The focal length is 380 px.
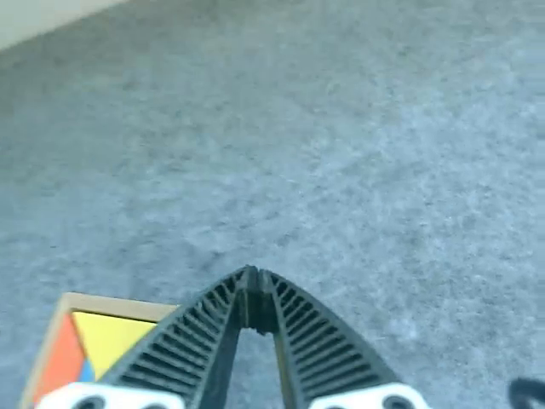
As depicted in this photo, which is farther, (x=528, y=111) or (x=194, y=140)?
(x=194, y=140)

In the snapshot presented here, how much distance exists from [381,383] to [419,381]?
0.381ft

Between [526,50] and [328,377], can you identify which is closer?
[328,377]

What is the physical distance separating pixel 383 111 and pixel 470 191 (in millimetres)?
78

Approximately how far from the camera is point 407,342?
0.186m

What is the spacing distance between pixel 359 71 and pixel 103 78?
23.9 cm

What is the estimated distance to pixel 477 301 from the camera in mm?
185

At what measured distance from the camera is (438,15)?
27.7cm

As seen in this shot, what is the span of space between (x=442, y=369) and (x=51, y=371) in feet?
0.702

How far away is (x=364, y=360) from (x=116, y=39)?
407 mm

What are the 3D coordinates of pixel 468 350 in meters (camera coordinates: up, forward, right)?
(-0.067, 0.177, 0.086)

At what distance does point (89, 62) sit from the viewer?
381 mm

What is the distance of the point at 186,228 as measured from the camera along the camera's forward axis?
254mm

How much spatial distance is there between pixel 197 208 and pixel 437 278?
0.504ft

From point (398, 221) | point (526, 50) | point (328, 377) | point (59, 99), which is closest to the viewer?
point (328, 377)

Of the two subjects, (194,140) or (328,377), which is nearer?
(328,377)

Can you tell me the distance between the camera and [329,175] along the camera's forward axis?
9.53 inches

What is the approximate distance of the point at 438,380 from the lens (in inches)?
6.92

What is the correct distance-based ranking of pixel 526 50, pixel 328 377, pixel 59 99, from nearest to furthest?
pixel 328 377, pixel 526 50, pixel 59 99

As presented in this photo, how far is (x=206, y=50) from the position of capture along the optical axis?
33.7 cm

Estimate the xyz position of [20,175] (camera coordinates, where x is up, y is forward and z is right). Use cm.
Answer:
(2.5, 32.8, -22.3)

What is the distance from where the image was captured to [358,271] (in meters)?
0.207

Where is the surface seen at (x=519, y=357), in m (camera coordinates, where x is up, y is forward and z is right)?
(-0.068, 0.171, 0.106)
